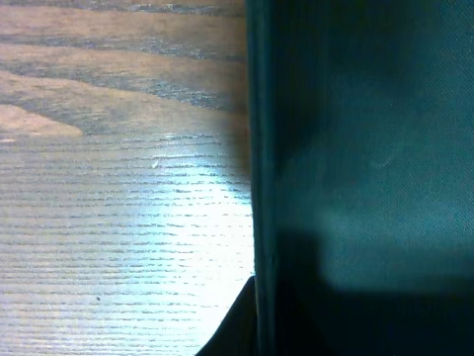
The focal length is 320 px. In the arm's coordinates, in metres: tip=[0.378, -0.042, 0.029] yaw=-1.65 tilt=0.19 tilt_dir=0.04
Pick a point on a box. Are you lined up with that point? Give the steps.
Box: at (425, 148)
Spot straight below the gripper: (269, 233)
Gap right in the picture ≈ 0.058 m
Gap up in the picture ≈ 0.037 m
Picture right, in the arm's axes = (cos(yaw), sin(yaw)) = (cos(-1.65), sin(-1.65)) = (-0.079, -0.997)
Picture up, in the arm's axes = (-sin(yaw), cos(yaw)) = (0.997, -0.079)
Move = gap right × picture right + gap up × picture up = 0.058 × (-0.079, -0.997) + 0.037 × (0.997, -0.079) = (0.032, -0.061) m
Target = tip + move = (0.378, -0.042) + (0.032, -0.061) = (0.410, -0.103) m
Distance to move = √(0.032² + (-0.061)²) = 0.069 m
Lined up (within 0.02 m)? 0.069 ≥ 0.02, so no
